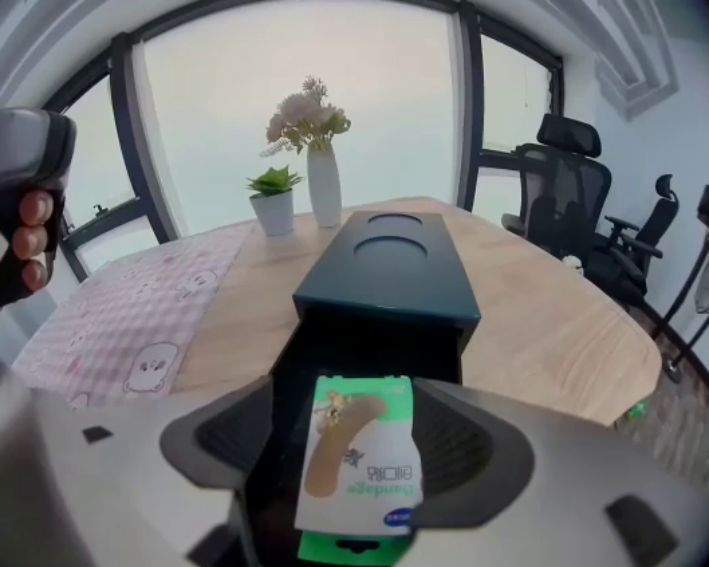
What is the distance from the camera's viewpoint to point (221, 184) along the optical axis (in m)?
0.817

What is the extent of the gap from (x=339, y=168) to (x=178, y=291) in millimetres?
895

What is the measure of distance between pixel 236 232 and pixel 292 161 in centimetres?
54.2

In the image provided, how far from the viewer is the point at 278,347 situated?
20.5cm

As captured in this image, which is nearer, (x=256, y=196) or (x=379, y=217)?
(x=379, y=217)

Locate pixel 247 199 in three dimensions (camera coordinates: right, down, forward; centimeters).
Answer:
(-53.3, -42.6, 89.1)

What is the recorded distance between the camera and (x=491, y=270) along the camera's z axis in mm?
304

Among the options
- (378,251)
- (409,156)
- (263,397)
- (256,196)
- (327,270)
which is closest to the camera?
(263,397)

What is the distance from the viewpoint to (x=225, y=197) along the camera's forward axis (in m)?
0.857

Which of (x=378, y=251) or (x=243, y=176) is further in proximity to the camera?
(x=243, y=176)

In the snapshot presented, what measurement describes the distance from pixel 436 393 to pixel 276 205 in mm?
466

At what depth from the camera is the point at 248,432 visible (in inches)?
2.36

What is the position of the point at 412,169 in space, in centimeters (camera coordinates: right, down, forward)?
(32.1, -62.1, 100.9)

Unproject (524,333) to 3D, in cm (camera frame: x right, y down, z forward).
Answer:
(20.0, 5.8, 19.8)

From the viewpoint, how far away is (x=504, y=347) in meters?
0.186

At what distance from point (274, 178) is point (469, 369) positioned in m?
0.485

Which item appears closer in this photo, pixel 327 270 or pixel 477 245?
pixel 327 270

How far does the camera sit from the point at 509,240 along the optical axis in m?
0.393

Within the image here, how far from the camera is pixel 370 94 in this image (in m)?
0.749

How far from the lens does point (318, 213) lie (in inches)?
18.70

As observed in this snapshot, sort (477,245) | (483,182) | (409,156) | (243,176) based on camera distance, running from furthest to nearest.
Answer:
(483,182), (409,156), (243,176), (477,245)

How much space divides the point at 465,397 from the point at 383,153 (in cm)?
112.1

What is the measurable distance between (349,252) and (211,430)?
0.202 m
